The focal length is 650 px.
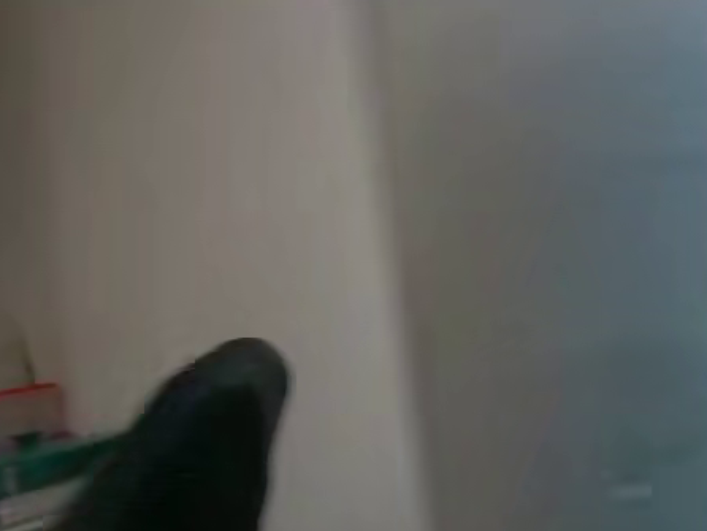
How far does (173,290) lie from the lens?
85.3cm

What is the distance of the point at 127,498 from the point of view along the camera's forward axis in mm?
70

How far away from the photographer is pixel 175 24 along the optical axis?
828 mm

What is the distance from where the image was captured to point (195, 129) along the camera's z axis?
82.0 cm

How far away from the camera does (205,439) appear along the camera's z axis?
0.257ft

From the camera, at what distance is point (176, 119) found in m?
0.835
